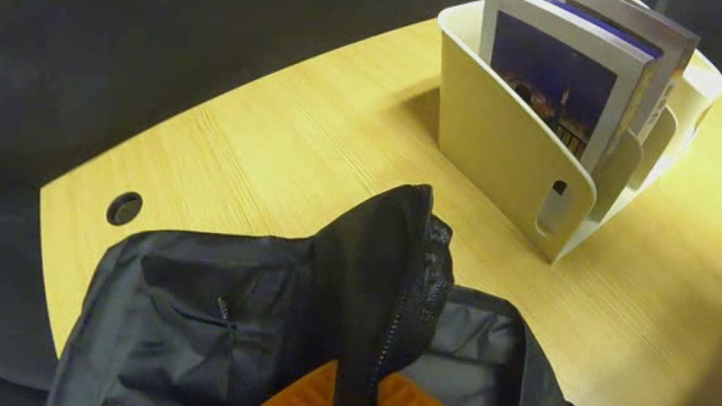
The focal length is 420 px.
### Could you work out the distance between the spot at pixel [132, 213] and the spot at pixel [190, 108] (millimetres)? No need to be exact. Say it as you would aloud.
Two hundred twenty-three millimetres

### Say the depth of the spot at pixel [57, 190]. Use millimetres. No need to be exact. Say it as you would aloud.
Five hundred fifty-nine millimetres

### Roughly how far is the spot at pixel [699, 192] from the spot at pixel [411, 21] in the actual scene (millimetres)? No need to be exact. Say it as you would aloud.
Five hundred ninety-one millimetres

